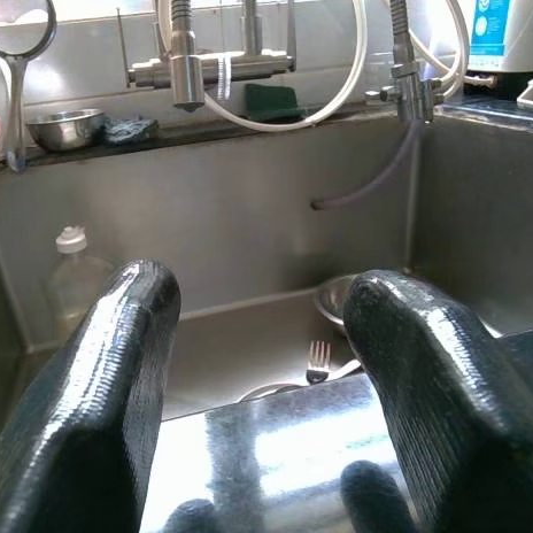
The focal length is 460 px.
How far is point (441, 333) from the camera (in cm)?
6.8
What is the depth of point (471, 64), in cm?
55.8
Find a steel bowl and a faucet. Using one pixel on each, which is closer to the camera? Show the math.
Steel bowl: at (62, 131), depth ≈ 47.3 cm
Faucet: at (182, 70), depth ≈ 31.5 cm
Comparison: 31.5 < 47.3
Answer: faucet
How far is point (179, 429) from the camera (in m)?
0.11
